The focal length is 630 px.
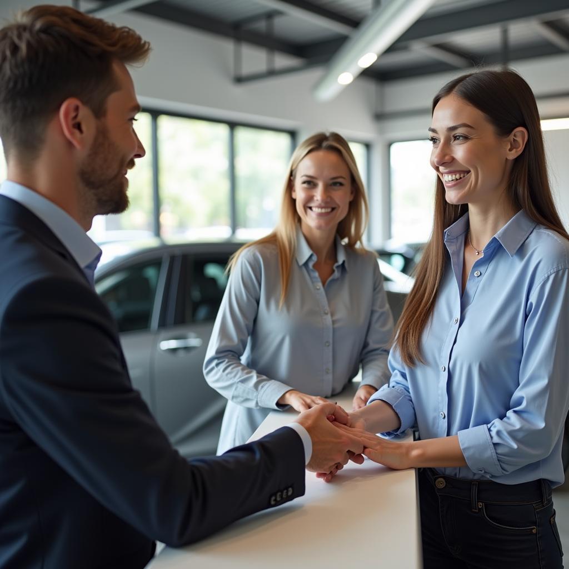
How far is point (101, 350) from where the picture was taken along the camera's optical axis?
3.04 ft

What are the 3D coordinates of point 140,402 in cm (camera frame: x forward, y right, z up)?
(97, -22, -18)

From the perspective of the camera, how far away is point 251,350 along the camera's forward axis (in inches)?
83.9

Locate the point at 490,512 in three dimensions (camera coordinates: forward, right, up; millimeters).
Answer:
(1459, 475, -525)

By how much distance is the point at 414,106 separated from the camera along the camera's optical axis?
9.80 m

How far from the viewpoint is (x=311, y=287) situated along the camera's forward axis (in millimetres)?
2152

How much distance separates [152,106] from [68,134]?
6093 mm

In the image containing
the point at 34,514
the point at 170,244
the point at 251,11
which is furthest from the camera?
the point at 251,11

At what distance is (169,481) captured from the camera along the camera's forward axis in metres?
0.96

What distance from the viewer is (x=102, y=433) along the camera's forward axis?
90 centimetres

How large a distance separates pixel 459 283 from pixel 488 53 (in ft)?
26.5

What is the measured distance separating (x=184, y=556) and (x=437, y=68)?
9.44m

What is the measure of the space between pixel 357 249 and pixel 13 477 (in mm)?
1611

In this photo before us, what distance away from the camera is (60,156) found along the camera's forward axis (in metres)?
1.05

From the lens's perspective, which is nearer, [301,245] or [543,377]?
[543,377]

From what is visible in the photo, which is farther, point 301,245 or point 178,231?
point 178,231

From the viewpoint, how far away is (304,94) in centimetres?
866

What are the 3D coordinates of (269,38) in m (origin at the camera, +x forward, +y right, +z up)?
(7.42, -0.17, 2.88)

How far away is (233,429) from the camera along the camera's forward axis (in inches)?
84.9

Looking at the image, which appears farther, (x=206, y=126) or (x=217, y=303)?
(x=206, y=126)

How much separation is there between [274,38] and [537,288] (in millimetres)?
7111

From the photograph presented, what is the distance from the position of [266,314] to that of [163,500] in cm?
116

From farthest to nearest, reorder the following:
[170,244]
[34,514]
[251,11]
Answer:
[251,11] → [170,244] → [34,514]
